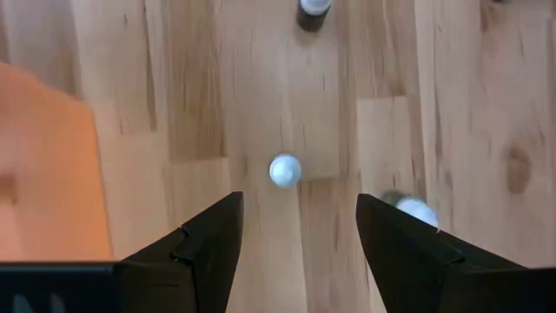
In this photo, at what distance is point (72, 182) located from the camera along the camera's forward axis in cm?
18.2

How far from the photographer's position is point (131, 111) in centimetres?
18.2

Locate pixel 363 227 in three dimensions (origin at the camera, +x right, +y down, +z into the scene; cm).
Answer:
(3.0, 2.5, 10.1)

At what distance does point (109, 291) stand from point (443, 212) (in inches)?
8.10

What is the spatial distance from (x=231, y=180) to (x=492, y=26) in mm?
202

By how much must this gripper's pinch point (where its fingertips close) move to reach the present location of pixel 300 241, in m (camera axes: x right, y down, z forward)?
(0.003, 0.036, 0.080)

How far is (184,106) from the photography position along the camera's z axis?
0.600 feet

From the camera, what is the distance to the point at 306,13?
6.58 inches

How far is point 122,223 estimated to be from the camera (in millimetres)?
185

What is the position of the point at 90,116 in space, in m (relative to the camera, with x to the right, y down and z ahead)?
(-0.123, -0.028, 0.181)

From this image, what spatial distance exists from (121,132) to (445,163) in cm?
21.7

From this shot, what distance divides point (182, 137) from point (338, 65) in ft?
0.370

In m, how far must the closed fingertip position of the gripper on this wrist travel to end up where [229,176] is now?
0.088

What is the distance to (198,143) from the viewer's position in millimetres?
184

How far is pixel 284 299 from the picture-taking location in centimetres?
19.1

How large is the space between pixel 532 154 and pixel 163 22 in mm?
262

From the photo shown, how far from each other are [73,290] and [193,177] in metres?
0.153

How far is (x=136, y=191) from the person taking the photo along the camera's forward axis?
18.4cm

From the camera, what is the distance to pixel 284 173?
14.4 centimetres

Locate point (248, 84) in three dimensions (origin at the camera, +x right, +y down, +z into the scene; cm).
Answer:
(-2.0, -4.8, 18.3)

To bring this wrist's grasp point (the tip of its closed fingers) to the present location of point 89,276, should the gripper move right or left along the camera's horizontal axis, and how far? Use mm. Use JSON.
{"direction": "left", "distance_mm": 34}

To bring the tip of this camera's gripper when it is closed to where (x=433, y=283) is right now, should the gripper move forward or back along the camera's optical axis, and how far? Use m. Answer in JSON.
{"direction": "back", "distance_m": 0.046}
